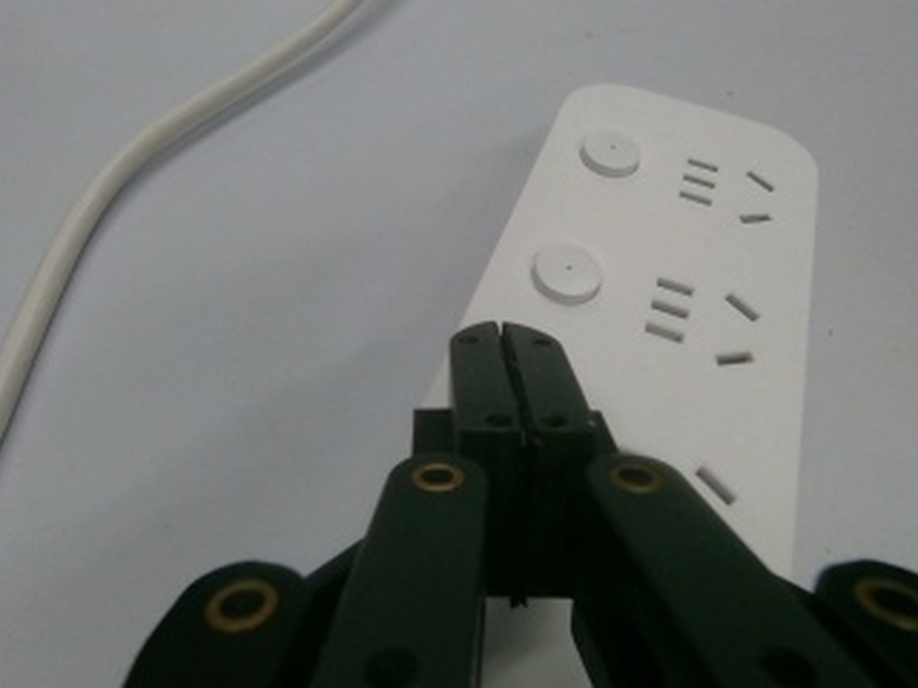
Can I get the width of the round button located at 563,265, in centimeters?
roughly 1.4 cm
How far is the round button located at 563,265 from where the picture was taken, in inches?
roughly 5.2 in
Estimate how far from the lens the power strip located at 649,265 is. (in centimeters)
roughly 13.6 cm
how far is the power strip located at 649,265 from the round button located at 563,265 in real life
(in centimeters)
roughly 2.0 cm
